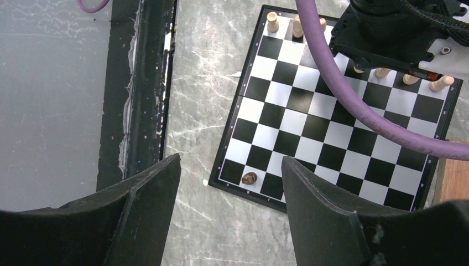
For alignment with the board at <290, 120>, what lateral step should the arm take? No need to be exact. Spell it out.
=> right: seventy-nine millimetres
Quick sanity check: is the small light-tan wooden pawn at <272, 23> closer than 500 millimetres to the end effector tips? (yes/no)
=> yes
Estimate how much forward motion is left before the fingertips draw even with the board at <290, 120>. No need to be exact. Spell it out.
=> one hundred fifty millimetres
